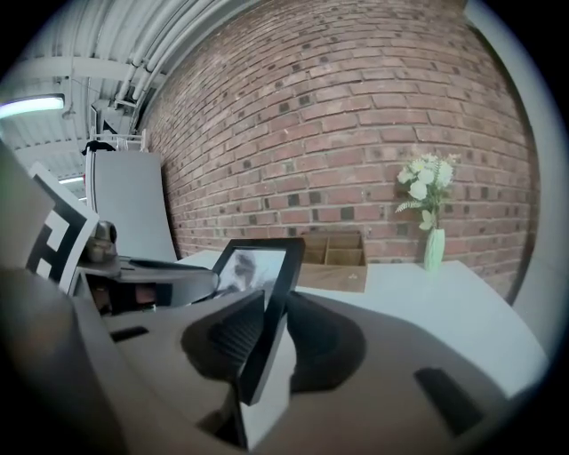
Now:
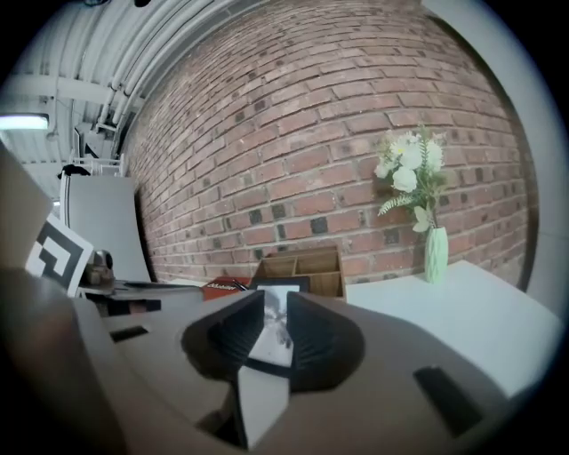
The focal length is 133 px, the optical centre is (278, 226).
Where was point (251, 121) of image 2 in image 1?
[295, 113]
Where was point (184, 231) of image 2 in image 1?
[218, 207]
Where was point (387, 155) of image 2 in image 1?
[409, 167]
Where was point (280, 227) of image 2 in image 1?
[314, 210]
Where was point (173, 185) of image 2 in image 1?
[209, 163]
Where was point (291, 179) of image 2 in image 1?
[329, 171]
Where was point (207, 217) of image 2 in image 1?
[245, 196]
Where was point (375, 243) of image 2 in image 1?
[389, 232]
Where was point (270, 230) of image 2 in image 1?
[305, 212]
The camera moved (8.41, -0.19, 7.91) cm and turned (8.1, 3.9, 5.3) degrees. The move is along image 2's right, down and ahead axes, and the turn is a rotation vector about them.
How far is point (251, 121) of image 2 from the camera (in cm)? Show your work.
Same point in image 1: (295, 113)
Lens distortion: too large to triangulate
Depth ≈ 35.6 cm
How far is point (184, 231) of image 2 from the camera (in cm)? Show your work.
Same point in image 1: (218, 207)
Lens distortion: too large to triangulate
Depth ≈ 54.2 cm
